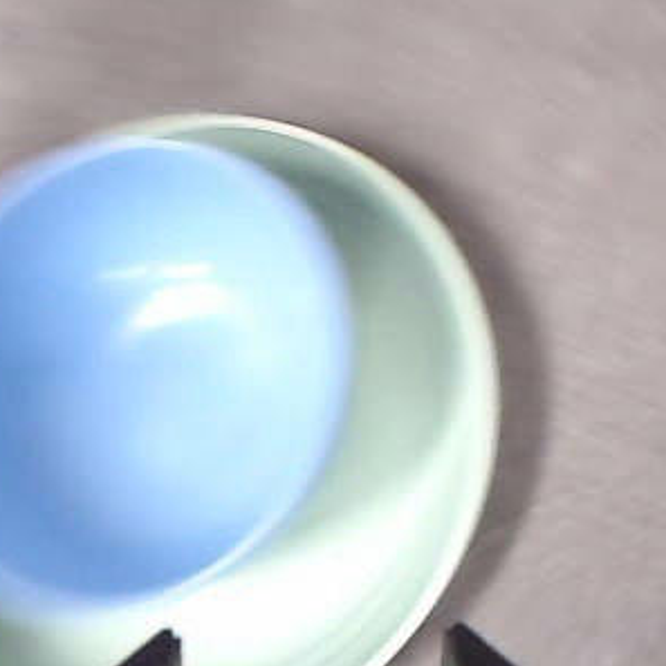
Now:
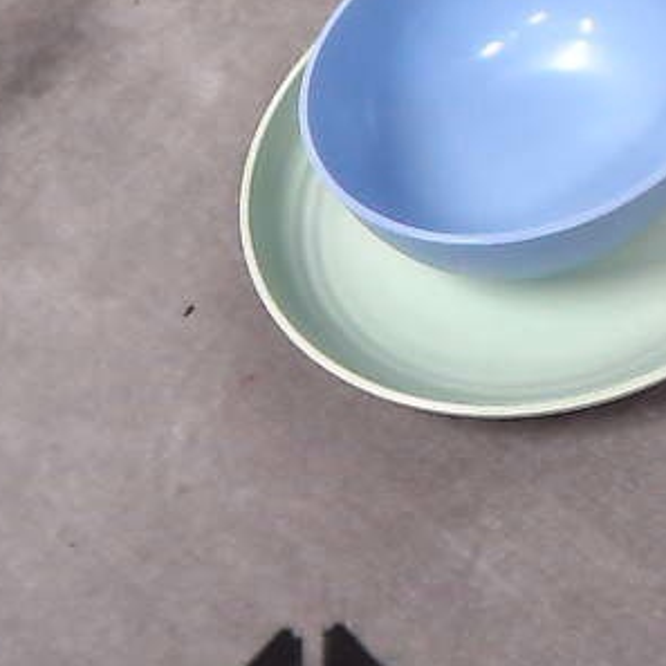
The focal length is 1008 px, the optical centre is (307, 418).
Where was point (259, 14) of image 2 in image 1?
out of view
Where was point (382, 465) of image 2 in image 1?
out of view
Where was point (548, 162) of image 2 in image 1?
[202, 412]
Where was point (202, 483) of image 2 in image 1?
out of view
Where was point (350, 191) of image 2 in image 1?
out of view
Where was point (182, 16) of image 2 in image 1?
out of view
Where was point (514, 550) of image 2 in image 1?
out of view
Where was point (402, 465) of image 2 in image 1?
out of view
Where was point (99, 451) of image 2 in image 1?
out of view
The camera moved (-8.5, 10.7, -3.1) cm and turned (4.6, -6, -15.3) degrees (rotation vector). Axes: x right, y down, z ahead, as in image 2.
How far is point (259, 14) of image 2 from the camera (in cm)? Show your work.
In image 1: out of view, so can't triangulate
Estimated depth ≈ 44.6 cm
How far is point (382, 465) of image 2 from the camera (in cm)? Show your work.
In image 1: out of view, so can't triangulate
Estimated depth ≈ 33.2 cm
